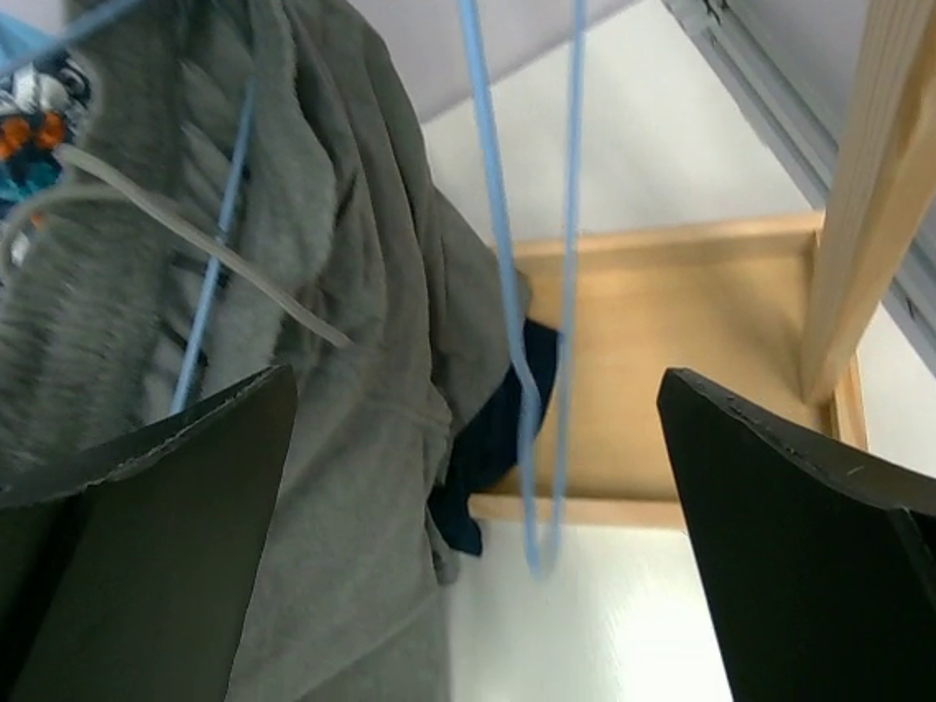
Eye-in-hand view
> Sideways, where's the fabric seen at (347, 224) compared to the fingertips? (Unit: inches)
2.5 inches left
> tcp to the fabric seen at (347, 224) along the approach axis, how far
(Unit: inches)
About 6.1 inches
